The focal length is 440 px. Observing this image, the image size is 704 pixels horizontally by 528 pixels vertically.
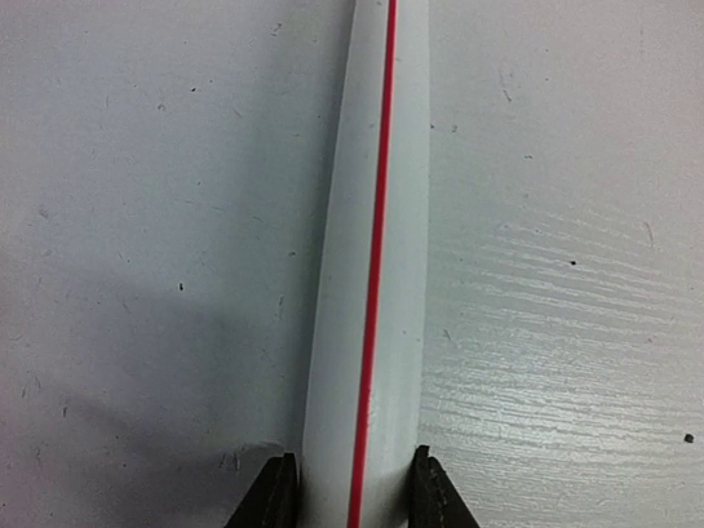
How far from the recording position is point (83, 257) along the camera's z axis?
4.70 inches

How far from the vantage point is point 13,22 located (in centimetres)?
16.0

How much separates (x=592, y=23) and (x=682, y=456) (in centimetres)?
17.2

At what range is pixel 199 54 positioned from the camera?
0.14 meters

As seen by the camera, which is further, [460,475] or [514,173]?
[514,173]

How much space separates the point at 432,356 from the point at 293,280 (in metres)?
0.04

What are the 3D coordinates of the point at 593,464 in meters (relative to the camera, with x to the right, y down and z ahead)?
(0.066, 0.056, 0.100)

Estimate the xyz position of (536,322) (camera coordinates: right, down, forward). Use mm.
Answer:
(51, 16, 113)

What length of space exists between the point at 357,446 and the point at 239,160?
0.09 meters

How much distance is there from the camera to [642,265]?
11.8 cm

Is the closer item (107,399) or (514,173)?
(107,399)

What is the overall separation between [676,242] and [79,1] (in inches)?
10.84

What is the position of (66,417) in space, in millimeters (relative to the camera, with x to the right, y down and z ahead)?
(-83, 45, 104)

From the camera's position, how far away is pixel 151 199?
0.12 meters

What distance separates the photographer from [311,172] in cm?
12.7

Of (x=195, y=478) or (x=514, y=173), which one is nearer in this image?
(x=195, y=478)

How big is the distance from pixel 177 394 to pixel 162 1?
0.16 m

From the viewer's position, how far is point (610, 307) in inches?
4.49

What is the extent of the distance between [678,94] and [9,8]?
341mm

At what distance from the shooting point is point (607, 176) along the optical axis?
0.418 feet

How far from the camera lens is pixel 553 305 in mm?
115
